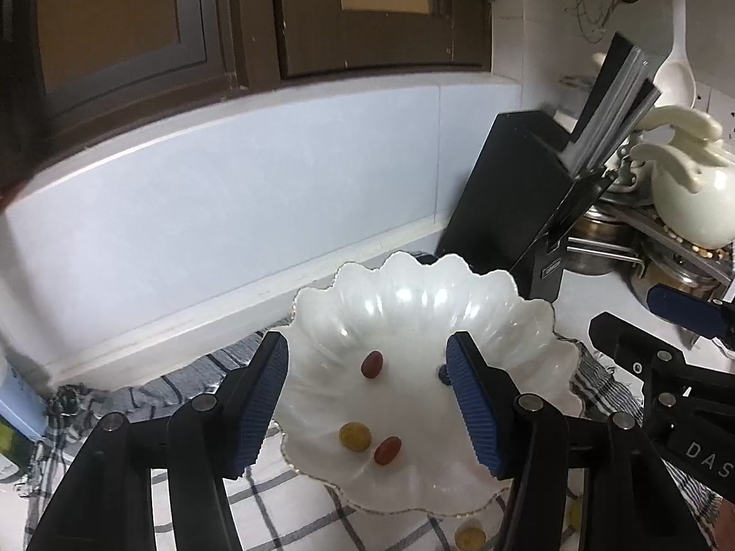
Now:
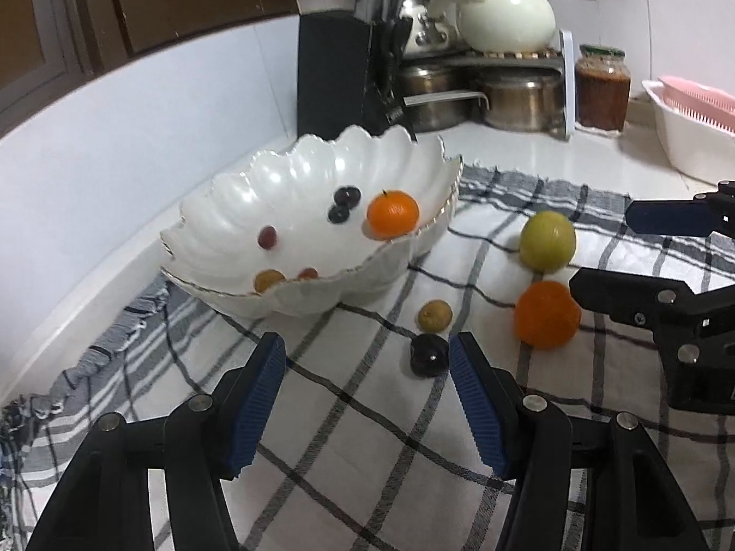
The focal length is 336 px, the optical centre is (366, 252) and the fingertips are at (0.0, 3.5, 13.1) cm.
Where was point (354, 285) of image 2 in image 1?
[431, 499]
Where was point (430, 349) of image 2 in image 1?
out of view
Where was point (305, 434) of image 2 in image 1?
out of view
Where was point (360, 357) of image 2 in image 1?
[397, 540]
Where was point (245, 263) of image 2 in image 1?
[343, 381]
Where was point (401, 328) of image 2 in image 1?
[440, 531]
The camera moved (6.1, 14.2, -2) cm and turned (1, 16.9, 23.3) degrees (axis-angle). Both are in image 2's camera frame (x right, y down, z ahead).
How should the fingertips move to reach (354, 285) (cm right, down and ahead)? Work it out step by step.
Same point in image 1: (431, 499)
Lens distortion: too large to triangulate
Depth ≈ 21.2 cm
Right of the camera = (x - centre x) · depth / focal length = (354 - 366) · 21.2 / 336 = -0.8 cm
Down from the camera = (y - centre y) · depth / focal length = (285 - 252) · 21.2 / 336 = 2.1 cm
Offset = (right, down, depth) - fingertips = (-0.8, 2.1, 21.2) - (0.0, 3.5, 13.1) = (-0.8, -1.4, 8.1) cm
Is that point where the fingertips would close? no
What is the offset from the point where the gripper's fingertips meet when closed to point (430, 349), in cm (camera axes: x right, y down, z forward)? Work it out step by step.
Same point in image 1: out of view, so can't triangulate
Depth ≈ 18.9 cm
Right of the camera ≈ 3.7 cm
Down from the camera ≈ 5.7 cm
Offset = (right, down, depth) - fingertips = (3.7, 5.7, 18.9) - (0.0, 3.5, 13.1) = (3.7, 2.2, 5.8) cm
Is that point where the fingertips would close? no
